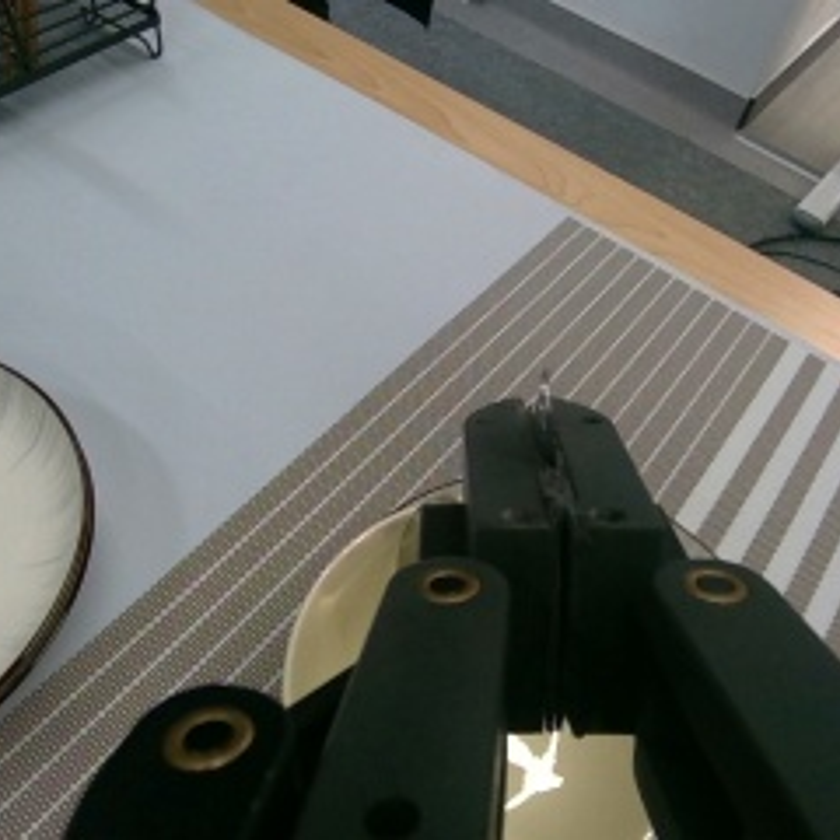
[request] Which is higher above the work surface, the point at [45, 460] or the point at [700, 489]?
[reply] the point at [45, 460]
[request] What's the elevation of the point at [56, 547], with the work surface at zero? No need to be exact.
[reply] 1 inch
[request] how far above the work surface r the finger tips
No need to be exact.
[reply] 8 inches
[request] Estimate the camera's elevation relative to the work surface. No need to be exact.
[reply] 12 inches
